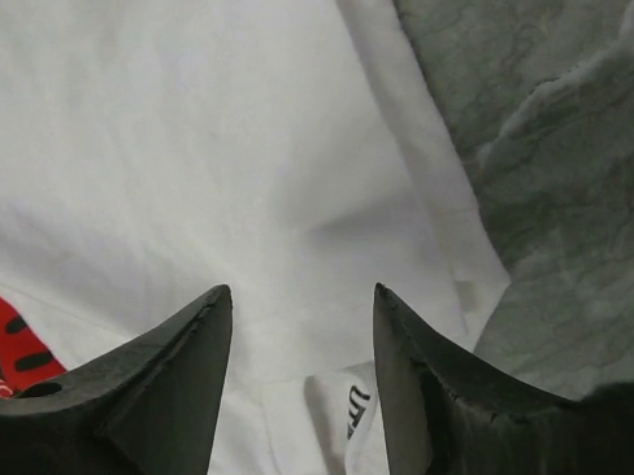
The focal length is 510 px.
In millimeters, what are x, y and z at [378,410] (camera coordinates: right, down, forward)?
(24, 69, 202)

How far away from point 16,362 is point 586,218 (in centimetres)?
23.6

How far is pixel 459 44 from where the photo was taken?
0.503 ft

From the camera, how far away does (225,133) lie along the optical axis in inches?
7.00

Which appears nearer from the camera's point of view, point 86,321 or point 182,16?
point 182,16

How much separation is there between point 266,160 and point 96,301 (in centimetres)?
10.0

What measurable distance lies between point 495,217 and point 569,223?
0.92 inches

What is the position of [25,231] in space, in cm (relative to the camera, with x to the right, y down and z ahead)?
(-12.1, -0.2, 21.0)

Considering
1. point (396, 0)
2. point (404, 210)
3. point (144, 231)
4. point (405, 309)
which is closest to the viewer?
point (405, 309)

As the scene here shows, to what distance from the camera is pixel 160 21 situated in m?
0.169

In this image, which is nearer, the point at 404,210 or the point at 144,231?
the point at 404,210

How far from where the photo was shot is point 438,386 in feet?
0.254

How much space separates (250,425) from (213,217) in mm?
95

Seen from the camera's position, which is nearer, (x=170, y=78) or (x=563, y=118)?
(x=563, y=118)

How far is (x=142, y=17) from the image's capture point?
17.0 centimetres

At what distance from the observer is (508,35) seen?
0.150 m

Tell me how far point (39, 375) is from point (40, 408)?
0.188 metres

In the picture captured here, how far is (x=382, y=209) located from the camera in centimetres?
17.6

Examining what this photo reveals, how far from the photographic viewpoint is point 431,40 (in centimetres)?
15.5

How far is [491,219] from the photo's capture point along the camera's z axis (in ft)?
0.556

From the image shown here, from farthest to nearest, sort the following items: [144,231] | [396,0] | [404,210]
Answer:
[144,231]
[404,210]
[396,0]

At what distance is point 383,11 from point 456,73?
0.029 metres

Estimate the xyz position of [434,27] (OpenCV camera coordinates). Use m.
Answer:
(0.036, -0.063, 0.153)
